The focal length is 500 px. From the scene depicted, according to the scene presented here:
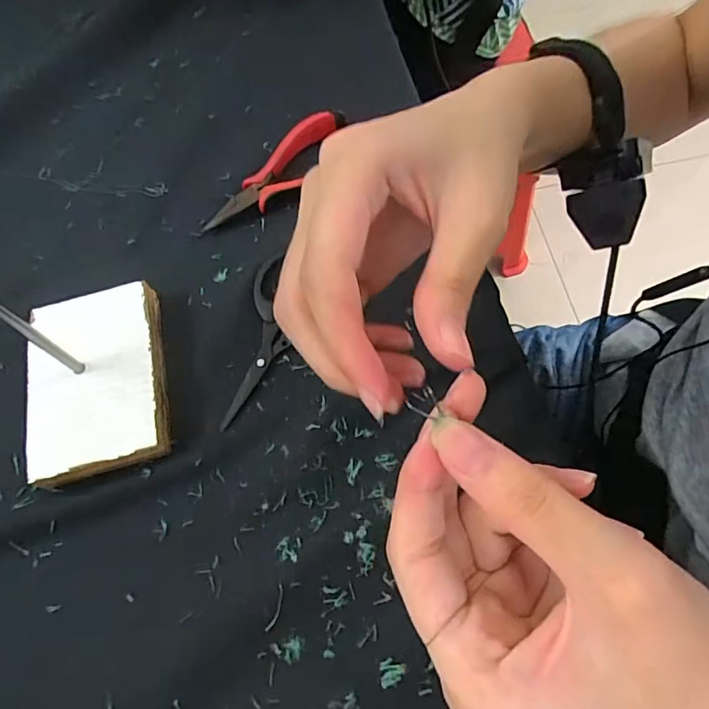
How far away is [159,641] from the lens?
238mm

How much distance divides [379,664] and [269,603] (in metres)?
0.06

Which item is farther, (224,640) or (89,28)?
(89,28)

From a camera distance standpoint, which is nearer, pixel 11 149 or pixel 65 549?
pixel 65 549

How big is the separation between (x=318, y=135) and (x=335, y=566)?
0.27 m

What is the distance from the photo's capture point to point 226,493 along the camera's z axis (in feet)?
0.85

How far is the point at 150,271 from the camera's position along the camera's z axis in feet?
1.03

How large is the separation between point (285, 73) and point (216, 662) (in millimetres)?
383

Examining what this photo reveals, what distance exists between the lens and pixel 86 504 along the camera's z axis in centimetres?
26.0

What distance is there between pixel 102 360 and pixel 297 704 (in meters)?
0.20

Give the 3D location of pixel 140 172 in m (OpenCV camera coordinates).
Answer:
(-0.146, -0.124, 0.343)

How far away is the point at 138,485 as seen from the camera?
0.856ft

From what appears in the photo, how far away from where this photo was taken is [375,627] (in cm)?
23.1

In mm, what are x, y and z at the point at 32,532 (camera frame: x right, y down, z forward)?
(-164, 91, 256)

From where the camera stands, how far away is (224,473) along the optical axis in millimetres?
263

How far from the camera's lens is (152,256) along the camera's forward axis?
31.9 centimetres

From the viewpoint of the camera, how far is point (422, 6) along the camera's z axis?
22.22 inches

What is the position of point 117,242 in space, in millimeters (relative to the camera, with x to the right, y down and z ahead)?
(-153, -73, 325)

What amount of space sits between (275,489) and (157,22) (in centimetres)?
38.6

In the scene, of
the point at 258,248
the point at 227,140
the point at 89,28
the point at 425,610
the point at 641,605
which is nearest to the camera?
the point at 641,605

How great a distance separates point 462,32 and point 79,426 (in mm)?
603

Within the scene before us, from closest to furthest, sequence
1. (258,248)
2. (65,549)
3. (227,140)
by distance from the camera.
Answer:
(65,549) → (258,248) → (227,140)

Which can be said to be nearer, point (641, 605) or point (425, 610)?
point (641, 605)
